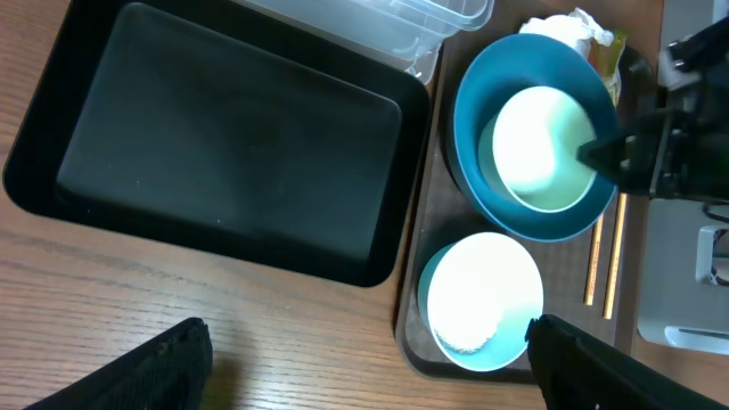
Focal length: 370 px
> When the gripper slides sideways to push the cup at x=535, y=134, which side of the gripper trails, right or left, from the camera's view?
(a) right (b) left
(b)
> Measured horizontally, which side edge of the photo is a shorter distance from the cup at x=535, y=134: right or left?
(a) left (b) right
(b)
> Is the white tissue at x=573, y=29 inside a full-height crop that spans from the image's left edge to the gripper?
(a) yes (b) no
(b)
